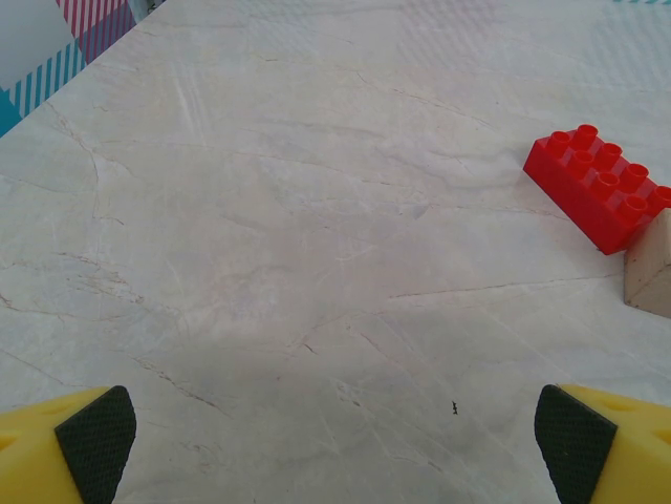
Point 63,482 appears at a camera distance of 7.0 cm.
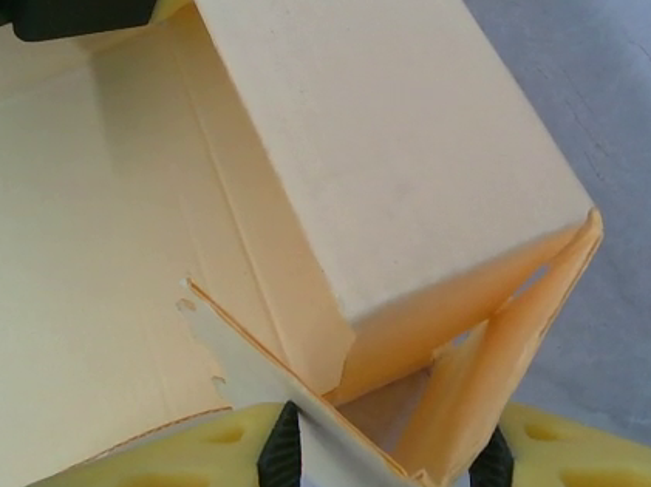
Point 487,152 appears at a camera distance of 8.2 cm.
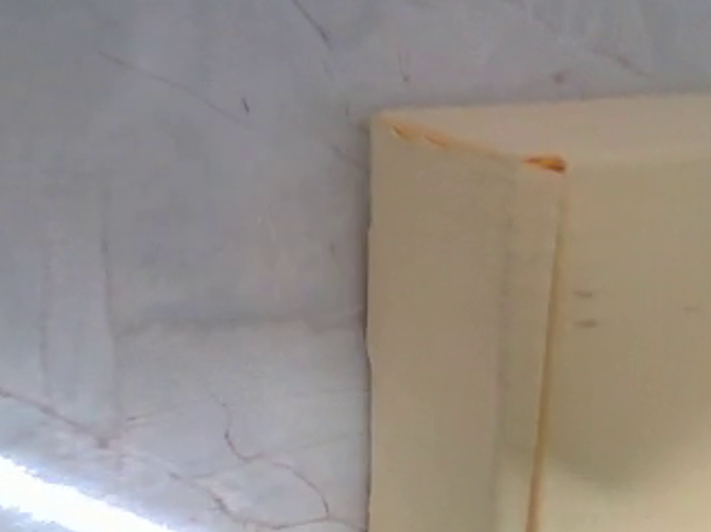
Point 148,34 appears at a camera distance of 11.4 cm.
